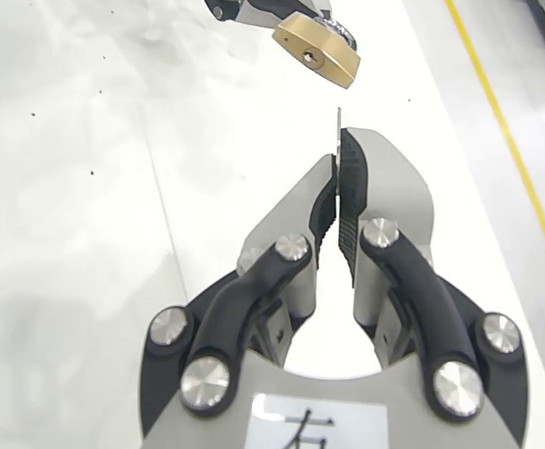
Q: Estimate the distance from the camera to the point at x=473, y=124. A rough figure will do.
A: 152 centimetres
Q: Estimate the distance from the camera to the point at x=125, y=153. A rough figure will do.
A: 31 centimetres
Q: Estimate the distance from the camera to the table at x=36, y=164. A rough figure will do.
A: 28 centimetres
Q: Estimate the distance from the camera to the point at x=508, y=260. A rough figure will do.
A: 146 centimetres
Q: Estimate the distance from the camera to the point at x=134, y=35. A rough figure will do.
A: 32 centimetres
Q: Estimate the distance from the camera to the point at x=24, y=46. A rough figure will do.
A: 28 centimetres
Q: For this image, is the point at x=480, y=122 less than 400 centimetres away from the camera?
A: yes
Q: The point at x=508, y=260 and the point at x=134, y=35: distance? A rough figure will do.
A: 170 centimetres
